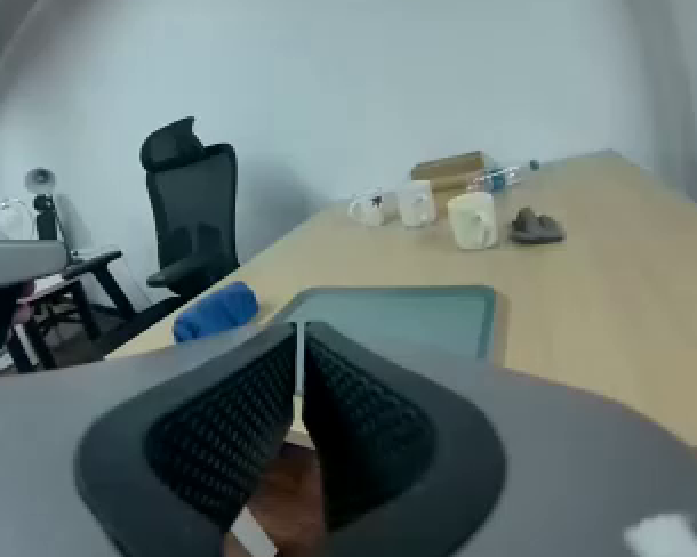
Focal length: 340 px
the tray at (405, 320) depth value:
0.53 m
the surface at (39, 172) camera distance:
1.16 m
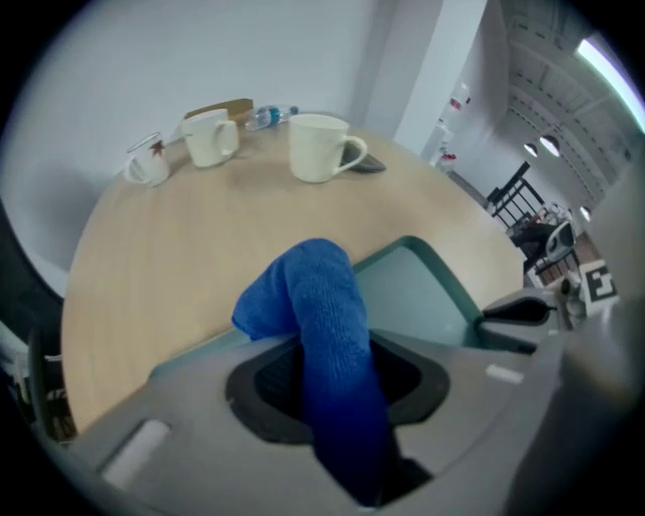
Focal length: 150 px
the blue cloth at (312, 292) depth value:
0.09 m
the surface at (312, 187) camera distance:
0.22 m
